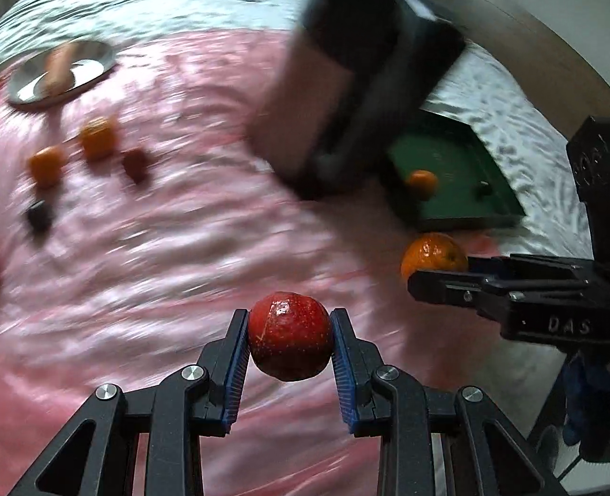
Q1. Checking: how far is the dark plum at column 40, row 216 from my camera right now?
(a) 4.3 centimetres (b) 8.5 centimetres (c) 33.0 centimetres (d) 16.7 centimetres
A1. (d)

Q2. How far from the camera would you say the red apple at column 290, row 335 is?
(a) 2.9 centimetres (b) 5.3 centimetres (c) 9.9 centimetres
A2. (c)

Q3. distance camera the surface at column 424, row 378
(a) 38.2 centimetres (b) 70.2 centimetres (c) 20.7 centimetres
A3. (c)

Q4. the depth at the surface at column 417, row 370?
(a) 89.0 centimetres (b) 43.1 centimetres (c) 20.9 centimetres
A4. (c)

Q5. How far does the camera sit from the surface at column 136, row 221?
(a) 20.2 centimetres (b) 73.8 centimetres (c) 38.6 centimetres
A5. (a)

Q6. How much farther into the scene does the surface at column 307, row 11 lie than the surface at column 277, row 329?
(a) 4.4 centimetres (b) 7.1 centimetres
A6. (b)

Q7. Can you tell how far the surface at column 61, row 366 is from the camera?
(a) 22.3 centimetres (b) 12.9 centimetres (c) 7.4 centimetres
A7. (b)

